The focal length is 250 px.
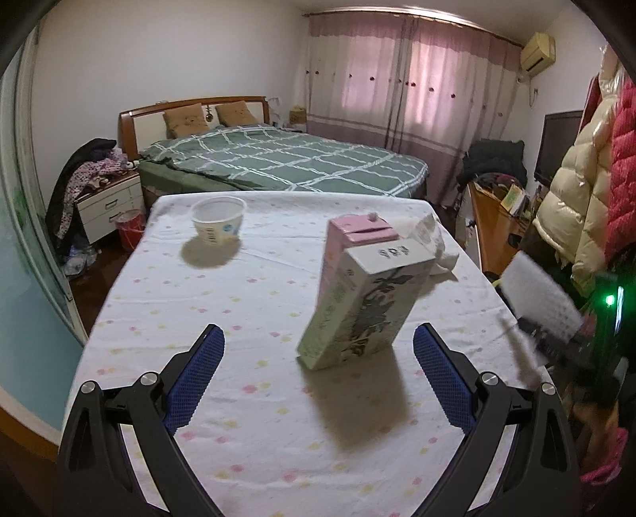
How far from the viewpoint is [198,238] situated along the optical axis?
14.64 inches

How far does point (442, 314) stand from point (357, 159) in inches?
66.38

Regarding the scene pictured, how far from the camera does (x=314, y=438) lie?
16.4cm

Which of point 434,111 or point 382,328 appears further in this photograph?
point 434,111

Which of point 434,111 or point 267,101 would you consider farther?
point 267,101

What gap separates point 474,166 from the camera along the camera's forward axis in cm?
198.4

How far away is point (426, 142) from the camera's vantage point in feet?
8.362

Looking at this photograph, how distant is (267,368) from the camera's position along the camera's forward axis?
0.215m

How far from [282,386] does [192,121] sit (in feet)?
8.157

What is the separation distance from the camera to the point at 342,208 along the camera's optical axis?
19.16 inches

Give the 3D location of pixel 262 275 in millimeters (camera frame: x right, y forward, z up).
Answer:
(-70, 319, -18)

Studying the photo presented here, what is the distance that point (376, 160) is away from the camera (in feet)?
5.844

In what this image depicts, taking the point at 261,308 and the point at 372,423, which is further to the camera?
the point at 261,308

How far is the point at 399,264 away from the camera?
0.544ft

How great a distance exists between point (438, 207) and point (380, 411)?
3.045 m

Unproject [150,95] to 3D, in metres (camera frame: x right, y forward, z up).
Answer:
(-1.545, 1.486, 1.560)

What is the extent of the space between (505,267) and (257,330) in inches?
37.09

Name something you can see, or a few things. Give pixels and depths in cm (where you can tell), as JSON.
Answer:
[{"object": "white dotted cloth", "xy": [246, 302], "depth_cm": 27.9}, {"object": "wooden desk", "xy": [492, 230], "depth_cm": 101.9}, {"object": "nightstand", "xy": [107, 206]}, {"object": "tall printed carton", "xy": [361, 302], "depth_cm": 16.7}, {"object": "bed", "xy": [278, 159], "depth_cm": 153.2}, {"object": "white cup", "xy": [219, 220]}]
